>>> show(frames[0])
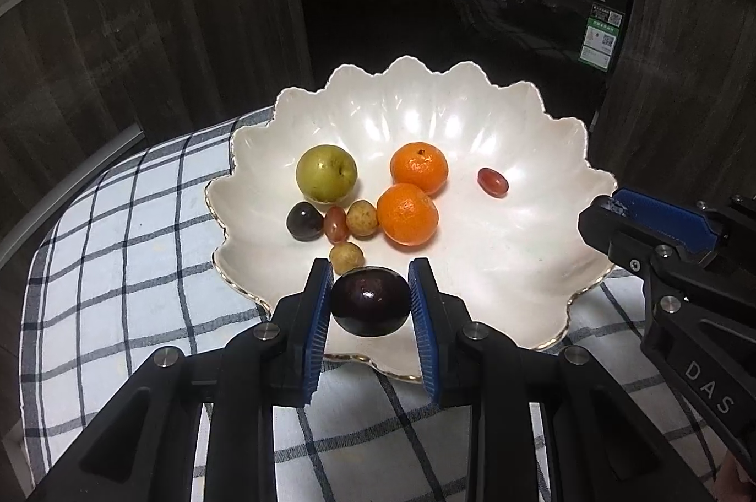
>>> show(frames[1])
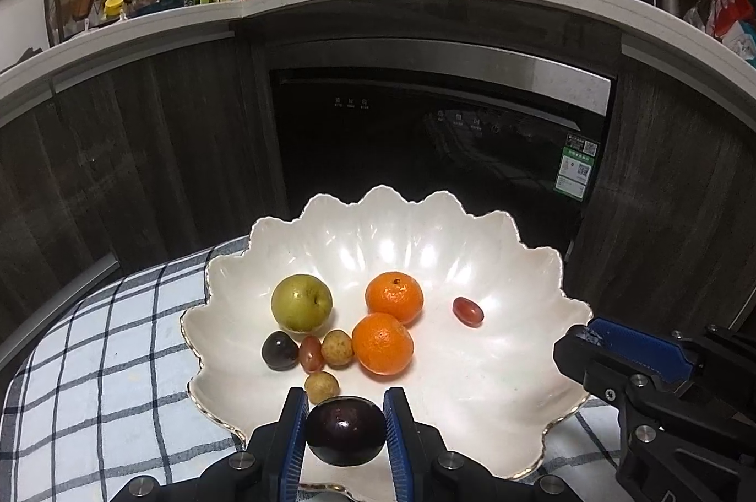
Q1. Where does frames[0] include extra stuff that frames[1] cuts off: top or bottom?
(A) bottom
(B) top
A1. A

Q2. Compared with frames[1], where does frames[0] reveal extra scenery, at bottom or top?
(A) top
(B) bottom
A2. B

